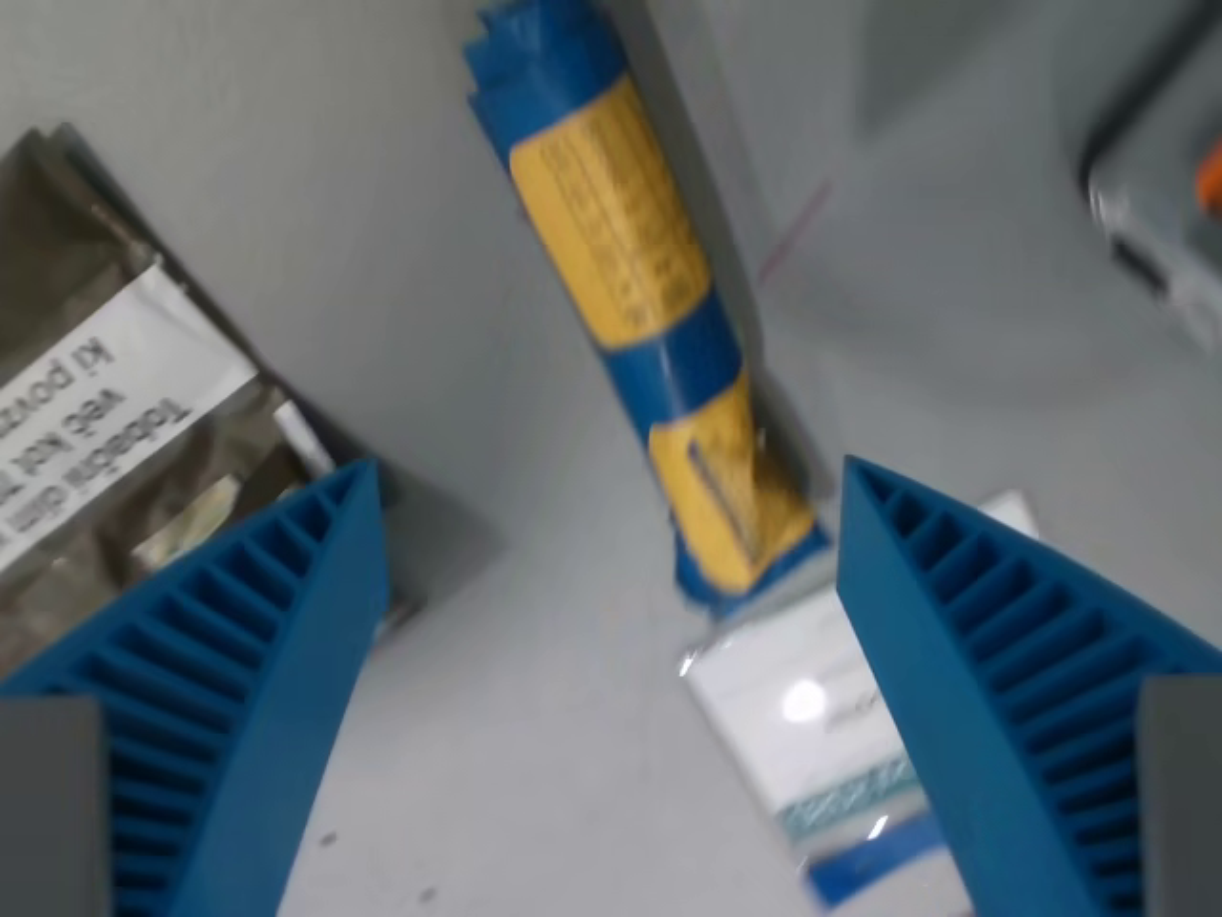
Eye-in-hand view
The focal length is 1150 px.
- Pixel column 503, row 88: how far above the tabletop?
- Approximately 0.026 m.
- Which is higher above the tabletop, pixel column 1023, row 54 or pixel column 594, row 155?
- Pixel column 594, row 155.
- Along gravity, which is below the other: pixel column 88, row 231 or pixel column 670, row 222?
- Pixel column 88, row 231.
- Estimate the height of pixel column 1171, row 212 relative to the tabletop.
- Approximately 0.021 m.
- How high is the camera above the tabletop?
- Approximately 0.286 m.
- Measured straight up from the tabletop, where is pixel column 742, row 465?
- Approximately 0.031 m.
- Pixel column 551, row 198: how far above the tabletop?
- Approximately 0.028 m.
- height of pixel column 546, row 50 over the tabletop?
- Approximately 0.033 m.
